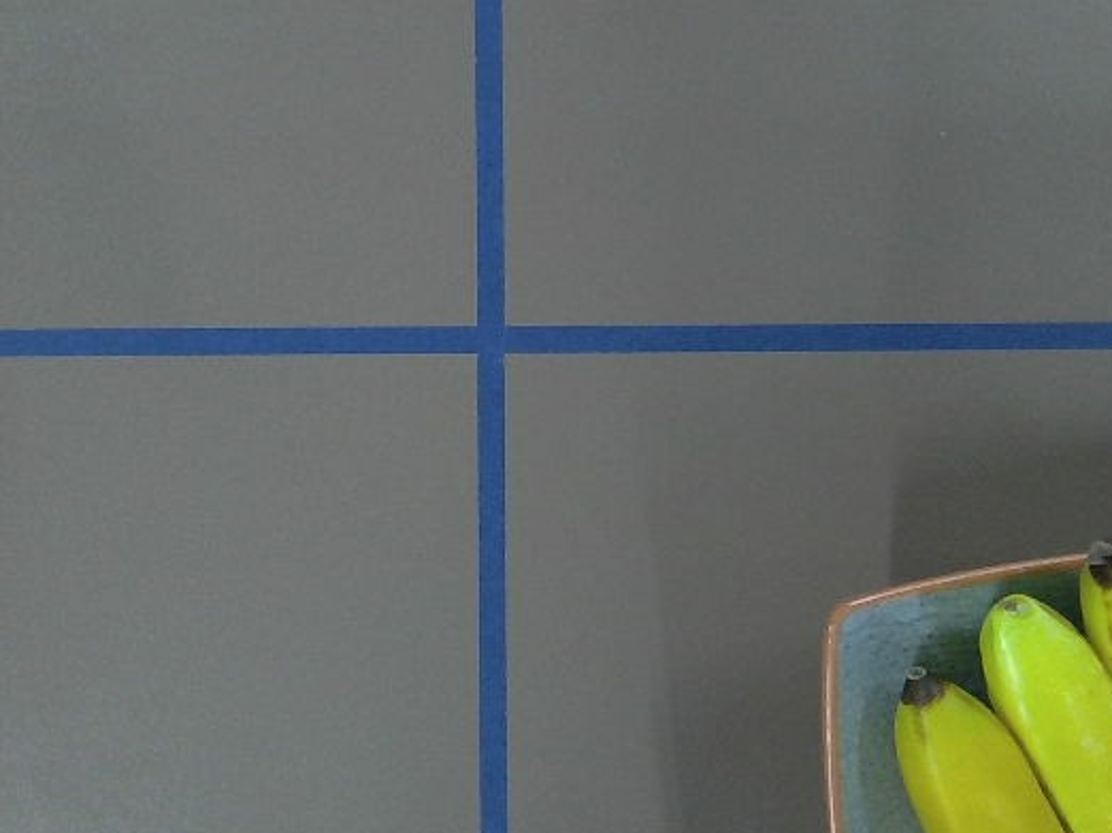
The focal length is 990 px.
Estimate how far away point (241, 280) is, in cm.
36.7
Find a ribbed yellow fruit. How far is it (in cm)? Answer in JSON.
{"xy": [991, 823], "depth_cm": 30.5}
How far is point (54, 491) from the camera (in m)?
0.367
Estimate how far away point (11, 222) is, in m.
0.366
